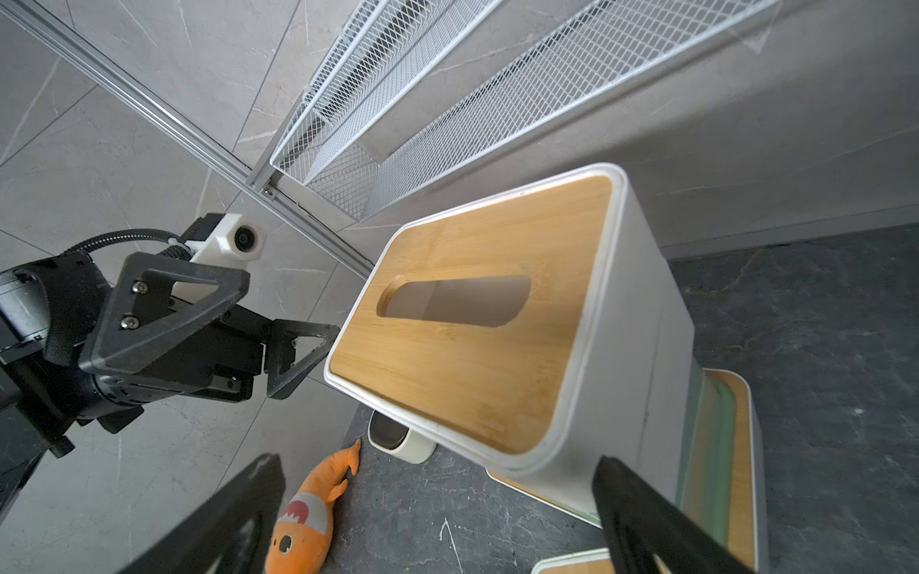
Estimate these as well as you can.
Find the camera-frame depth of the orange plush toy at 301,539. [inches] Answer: Approximately 20.7in.
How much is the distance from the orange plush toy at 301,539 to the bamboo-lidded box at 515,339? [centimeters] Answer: Just about 60.1cm.
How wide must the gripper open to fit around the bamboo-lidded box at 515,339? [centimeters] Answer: That'd be about 11.0cm.
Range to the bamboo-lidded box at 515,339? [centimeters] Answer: It's 12.3cm away.
